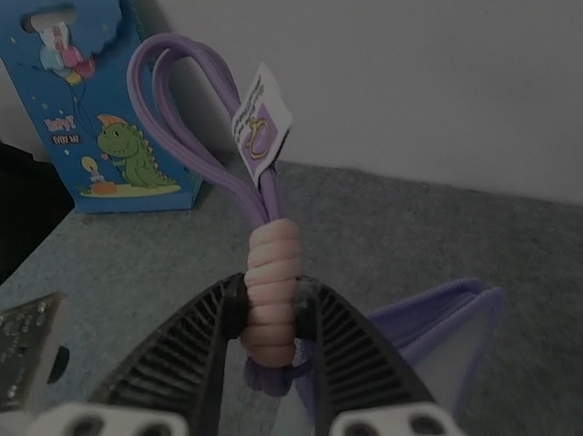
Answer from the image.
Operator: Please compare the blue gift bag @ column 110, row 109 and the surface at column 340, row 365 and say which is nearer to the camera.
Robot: the surface at column 340, row 365
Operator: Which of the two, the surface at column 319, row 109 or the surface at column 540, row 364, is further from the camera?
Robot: the surface at column 319, row 109
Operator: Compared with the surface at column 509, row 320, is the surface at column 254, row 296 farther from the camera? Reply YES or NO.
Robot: NO
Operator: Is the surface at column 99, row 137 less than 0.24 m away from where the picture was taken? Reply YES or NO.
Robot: NO
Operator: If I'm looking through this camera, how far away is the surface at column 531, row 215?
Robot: 0.36 m
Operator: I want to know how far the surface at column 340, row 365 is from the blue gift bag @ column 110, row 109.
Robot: 0.42 m
